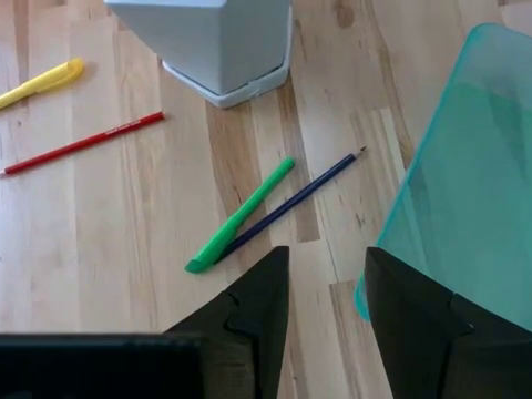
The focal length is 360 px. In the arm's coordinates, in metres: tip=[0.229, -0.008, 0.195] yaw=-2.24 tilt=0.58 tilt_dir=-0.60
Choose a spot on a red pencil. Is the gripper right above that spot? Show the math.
Red pencil: at (156, 116)
Going straight down, the gripper lands at: (326, 279)
Gap right in the picture ~ -0.161 m
Gap up in the picture ~ 0.155 m
Picture right, in the arm's axes = (cos(yaw), sin(yaw)) = (cos(-2.24), sin(-2.24)) = (-0.620, -0.784)
Picture up, in the arm's axes = (-sin(yaw), cos(yaw)) = (0.784, -0.620)
Move = gap right * picture right + gap up * picture up = -0.161 * (-0.620, -0.784) + 0.155 * (0.784, -0.620) = (0.221, 0.030) m
Goal = tip + move = (0.229, -0.008) + (0.221, 0.030) = (0.450, 0.022) m
Length of the move = sqrt(0.221**2 + 0.030**2) = 0.223 m
Lined up (within 0.02 m)? 0.223 >= 0.02, so no
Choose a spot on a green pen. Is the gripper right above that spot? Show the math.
Green pen: at (207, 255)
Going straight down, the gripper lands at: (326, 279)
Gap right in the picture ~ -0.103 m
Gap up in the picture ~ 0.021 m
Picture right, in the arm's axes = (cos(yaw), sin(yaw)) = (cos(-2.24), sin(-2.24)) = (-0.620, -0.784)
Picture up, in the arm's axes = (-sin(yaw), cos(yaw)) = (0.784, -0.620)
Move = gap right * picture right + gap up * picture up = -0.103 * (-0.620, -0.784) + 0.021 * (0.784, -0.620) = (0.080, 0.068) m
Goal = tip + move = (0.229, -0.008) + (0.080, 0.068) = (0.309, 0.060) m
Length of the move = sqrt(0.080**2 + 0.068**2) = 0.105 m
Lined up (within 0.02 m)? 0.105 >= 0.02, so no
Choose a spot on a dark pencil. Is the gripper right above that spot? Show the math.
Dark pencil: at (348, 160)
Going straight down, the gripper lands at: (326, 279)
Gap right in the picture ~ 0.023 m
Gap up in the picture ~ 0.108 m
Picture right, in the arm's axes = (cos(yaw), sin(yaw)) = (cos(-2.24), sin(-2.24)) = (-0.620, -0.784)
Picture up, in the arm's axes = (-sin(yaw), cos(yaw)) = (0.784, -0.620)
Move = gap right * picture right + gap up * picture up = 0.023 * (-0.620, -0.784) + 0.108 * (0.784, -0.620) = (0.070, -0.085) m
Goal = tip + move = (0.229, -0.008) + (0.070, -0.085) = (0.299, -0.093) m
Length of the move = sqrt(0.070**2 + (-0.085)**2) = 0.110 m
Lined up (within 0.02 m)? 0.110 >= 0.02, so no
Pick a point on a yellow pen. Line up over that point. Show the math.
Yellow pen: at (58, 77)
Going straight down, the gripper lands at: (326, 279)
Gap right in the picture ~ -0.266 m
Gap up in the picture ~ 0.200 m
Picture right, in the arm's axes = (cos(yaw), sin(yaw)) = (cos(-2.24), sin(-2.24)) = (-0.620, -0.784)
Picture up, in the arm's axes = (-sin(yaw), cos(yaw)) = (0.784, -0.620)
Move = gap right * picture right + gap up * picture up = -0.266 * (-0.620, -0.784) + 0.200 * (0.784, -0.620) = (0.322, 0.085) m
Goal = tip + move = (0.229, -0.008) + (0.322, 0.085) = (0.551, 0.077) m
Length of the move = sqrt(0.322**2 + 0.085**2) = 0.333 m
Lined up already (within 0.02 m)? 0.333 >= 0.02, so no
